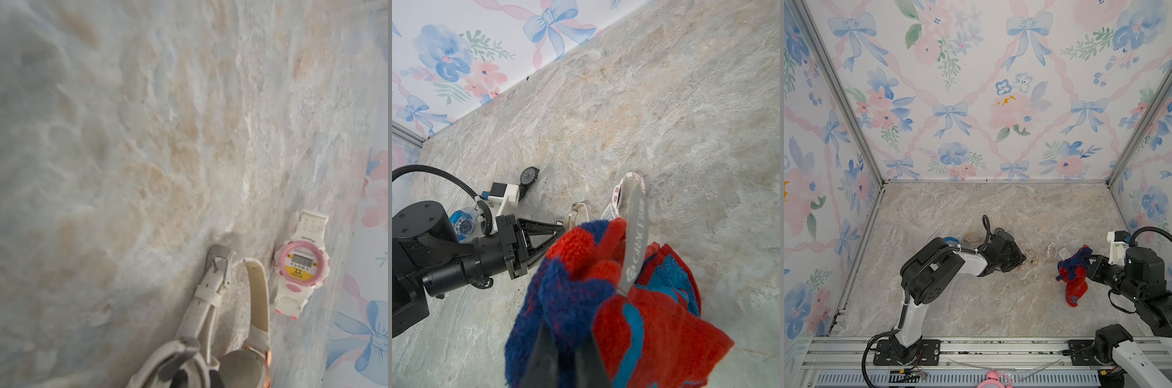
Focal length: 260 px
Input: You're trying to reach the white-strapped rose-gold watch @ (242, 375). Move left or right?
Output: right
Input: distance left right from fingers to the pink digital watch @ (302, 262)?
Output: 6.4 centimeters to the right
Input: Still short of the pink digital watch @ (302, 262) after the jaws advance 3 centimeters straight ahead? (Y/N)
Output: Y
